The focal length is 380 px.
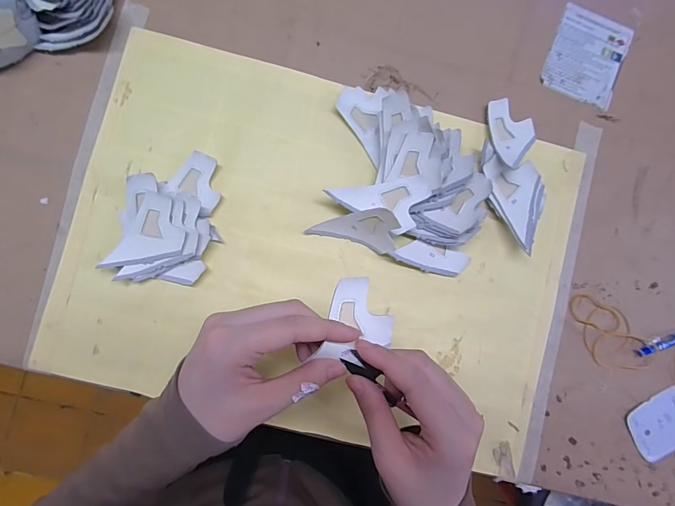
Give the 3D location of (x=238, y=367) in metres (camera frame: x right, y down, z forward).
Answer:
(-0.055, 0.064, 0.211)

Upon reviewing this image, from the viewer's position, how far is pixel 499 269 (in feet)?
1.16

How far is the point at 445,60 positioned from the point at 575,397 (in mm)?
341

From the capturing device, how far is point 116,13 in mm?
339

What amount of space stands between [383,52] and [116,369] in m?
0.38

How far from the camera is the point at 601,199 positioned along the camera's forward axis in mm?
365

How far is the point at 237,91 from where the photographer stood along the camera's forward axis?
34.7 cm

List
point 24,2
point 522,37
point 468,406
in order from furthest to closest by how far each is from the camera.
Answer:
point 522,37
point 24,2
point 468,406

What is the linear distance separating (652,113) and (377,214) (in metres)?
0.30

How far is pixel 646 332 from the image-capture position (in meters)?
0.36

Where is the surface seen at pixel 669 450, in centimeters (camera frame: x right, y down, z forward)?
(31.4, 18.7, 35.7)

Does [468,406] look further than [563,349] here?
No

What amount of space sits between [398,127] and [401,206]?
67 mm

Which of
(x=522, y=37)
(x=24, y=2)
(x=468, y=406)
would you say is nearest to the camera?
(x=468, y=406)

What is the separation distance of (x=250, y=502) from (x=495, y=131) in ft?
1.40

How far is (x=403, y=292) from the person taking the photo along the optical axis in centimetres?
35.0

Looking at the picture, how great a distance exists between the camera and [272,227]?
1.130ft

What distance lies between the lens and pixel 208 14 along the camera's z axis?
1.137ft

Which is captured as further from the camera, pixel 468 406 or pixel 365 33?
pixel 365 33

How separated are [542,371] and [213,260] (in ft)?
1.05

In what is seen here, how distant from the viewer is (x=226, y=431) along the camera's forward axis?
0.713 feet

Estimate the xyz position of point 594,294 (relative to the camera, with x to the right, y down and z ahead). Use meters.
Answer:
(0.245, 0.039, 0.360)

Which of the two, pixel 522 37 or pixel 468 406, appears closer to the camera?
pixel 468 406
